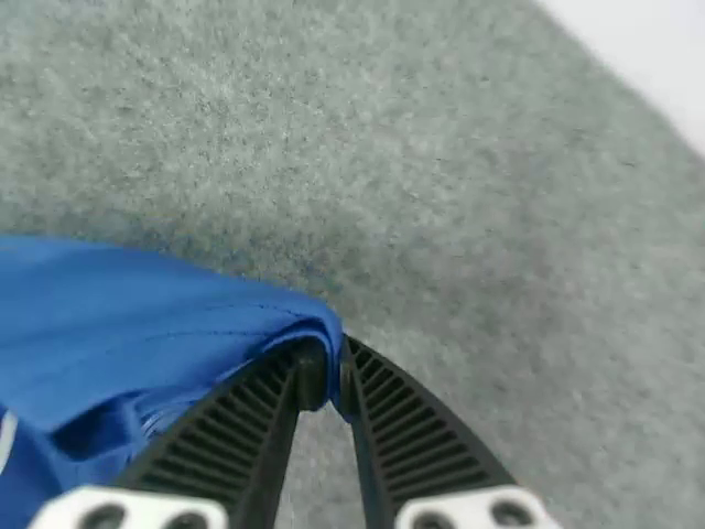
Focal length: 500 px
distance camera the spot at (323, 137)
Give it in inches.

9.9 inches

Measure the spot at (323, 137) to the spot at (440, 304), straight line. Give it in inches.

4.2 inches

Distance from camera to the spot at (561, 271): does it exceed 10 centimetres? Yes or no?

Yes

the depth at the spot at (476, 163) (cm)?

27.5 centimetres

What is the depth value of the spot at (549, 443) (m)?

0.277 metres

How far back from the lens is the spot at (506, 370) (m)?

0.272 metres

